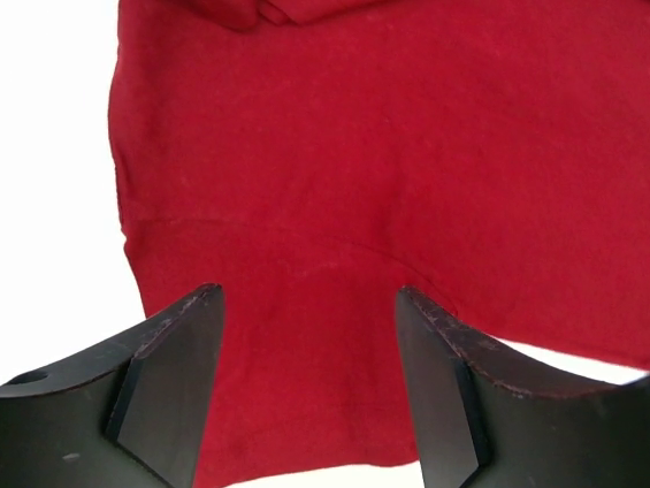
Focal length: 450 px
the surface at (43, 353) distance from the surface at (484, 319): 28.5cm
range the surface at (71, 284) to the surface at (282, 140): 16.3cm
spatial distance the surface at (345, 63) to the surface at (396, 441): 23.0cm
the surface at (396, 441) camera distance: 27.8cm
